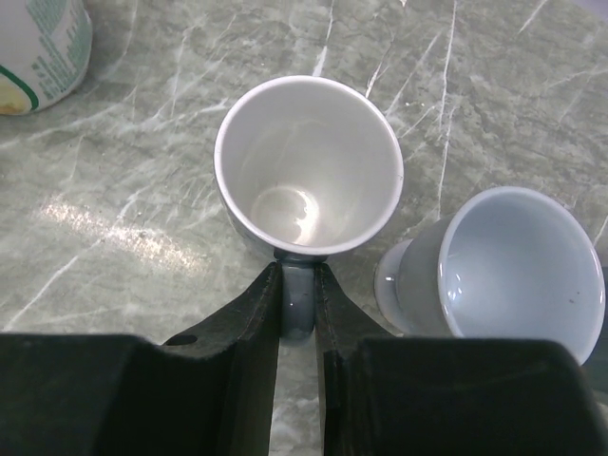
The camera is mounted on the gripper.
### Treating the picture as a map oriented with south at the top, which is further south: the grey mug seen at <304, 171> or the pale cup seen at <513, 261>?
the grey mug

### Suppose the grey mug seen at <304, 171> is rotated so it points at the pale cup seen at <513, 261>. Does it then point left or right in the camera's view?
right

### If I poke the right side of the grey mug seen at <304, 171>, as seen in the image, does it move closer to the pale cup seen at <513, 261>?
no

